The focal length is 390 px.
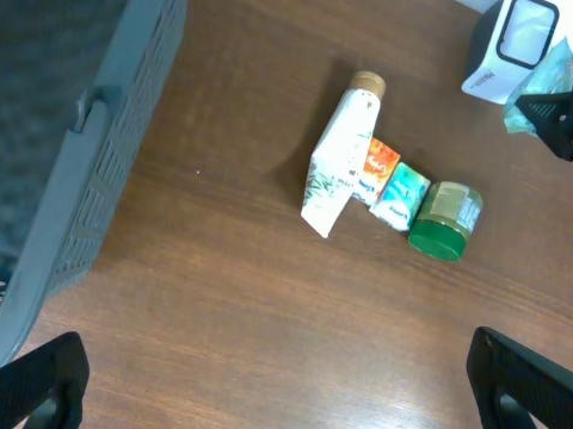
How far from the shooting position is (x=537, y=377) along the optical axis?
0.07 meters

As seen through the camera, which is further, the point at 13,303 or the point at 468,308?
the point at 468,308

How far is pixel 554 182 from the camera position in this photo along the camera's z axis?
0.59 m

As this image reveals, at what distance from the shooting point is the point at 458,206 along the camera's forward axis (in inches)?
18.54

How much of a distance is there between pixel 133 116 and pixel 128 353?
26.3 centimetres

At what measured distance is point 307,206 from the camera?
0.45 meters

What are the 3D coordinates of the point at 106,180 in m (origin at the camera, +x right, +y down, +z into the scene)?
(-0.149, -0.028, 0.318)

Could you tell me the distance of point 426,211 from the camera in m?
0.48

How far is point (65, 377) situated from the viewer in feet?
0.28

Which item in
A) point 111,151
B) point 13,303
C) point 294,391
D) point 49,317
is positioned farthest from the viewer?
point 294,391

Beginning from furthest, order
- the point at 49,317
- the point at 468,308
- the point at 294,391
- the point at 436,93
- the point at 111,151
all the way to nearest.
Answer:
the point at 436,93
the point at 468,308
the point at 294,391
the point at 49,317
the point at 111,151

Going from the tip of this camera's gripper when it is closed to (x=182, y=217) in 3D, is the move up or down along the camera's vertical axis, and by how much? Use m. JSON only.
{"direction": "up", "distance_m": 0.030}

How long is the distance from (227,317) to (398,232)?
24.7 cm

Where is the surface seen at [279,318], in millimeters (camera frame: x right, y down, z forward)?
(-8, 126, 468)

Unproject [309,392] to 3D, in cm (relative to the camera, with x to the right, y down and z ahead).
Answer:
(2.8, 21.5, 46.4)

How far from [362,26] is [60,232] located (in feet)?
1.64

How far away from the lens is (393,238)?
51.7cm

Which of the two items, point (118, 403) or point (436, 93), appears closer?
point (118, 403)

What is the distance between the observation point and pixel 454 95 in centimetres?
57.0

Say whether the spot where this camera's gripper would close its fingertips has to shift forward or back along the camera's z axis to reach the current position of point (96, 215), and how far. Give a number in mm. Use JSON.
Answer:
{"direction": "forward", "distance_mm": 233}

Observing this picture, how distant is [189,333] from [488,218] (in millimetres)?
435

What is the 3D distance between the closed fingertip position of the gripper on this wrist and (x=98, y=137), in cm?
17.4

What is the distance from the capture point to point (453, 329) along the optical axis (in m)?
0.52

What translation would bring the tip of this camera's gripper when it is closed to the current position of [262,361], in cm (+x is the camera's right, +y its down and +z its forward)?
(-2.7, 14.0, 36.2)

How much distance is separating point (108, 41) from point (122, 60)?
28.0cm

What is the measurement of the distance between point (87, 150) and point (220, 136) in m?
0.28
